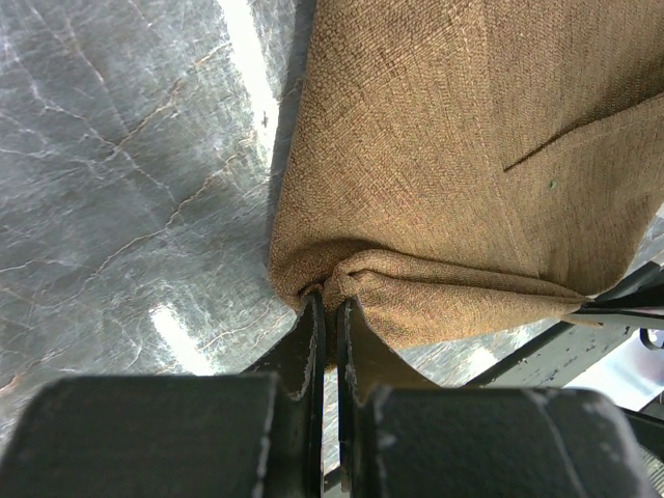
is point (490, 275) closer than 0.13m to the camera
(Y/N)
N
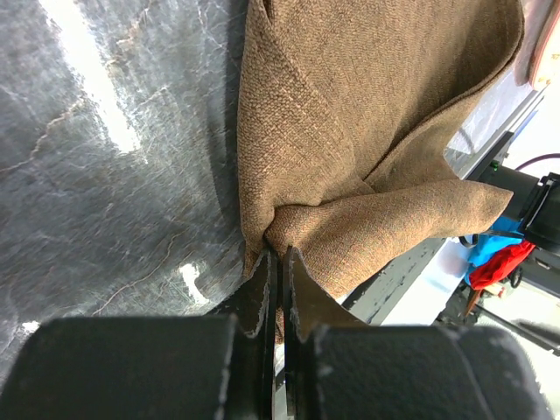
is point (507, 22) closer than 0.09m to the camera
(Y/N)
N
